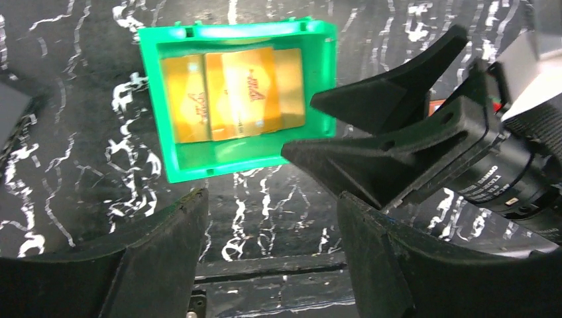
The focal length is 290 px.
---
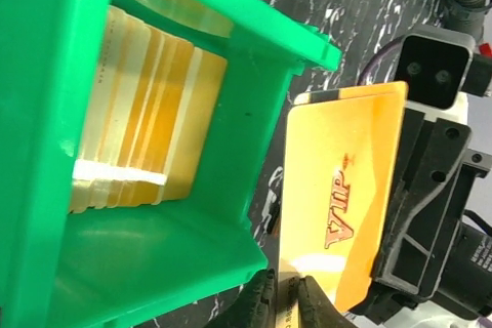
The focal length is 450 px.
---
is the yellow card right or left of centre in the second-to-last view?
left

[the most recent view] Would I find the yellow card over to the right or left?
right

